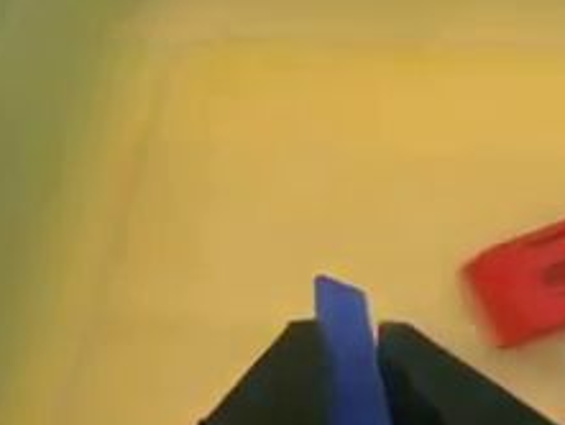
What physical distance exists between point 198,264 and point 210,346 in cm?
2.0

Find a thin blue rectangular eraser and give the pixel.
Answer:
(346,390)

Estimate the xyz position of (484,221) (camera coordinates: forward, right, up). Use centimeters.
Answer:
(18.6, 4.5, -0.2)

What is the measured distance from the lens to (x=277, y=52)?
0.216m

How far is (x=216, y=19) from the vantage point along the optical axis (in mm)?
222

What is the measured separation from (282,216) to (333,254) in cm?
1.6

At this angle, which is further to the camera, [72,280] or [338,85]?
[338,85]

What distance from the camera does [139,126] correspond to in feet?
0.681

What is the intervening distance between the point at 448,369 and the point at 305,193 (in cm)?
10.9

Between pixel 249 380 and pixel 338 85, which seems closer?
pixel 249 380

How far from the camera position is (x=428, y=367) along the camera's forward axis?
0.090m

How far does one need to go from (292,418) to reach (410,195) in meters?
0.121

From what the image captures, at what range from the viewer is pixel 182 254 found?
0.627ft

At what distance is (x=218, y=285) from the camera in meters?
0.186

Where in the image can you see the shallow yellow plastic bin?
(67,85)

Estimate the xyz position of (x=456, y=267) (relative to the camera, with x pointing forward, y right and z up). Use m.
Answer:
(0.182, 0.038, -0.012)

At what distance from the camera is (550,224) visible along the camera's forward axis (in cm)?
17.9

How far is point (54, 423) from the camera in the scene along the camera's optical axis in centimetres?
17.5
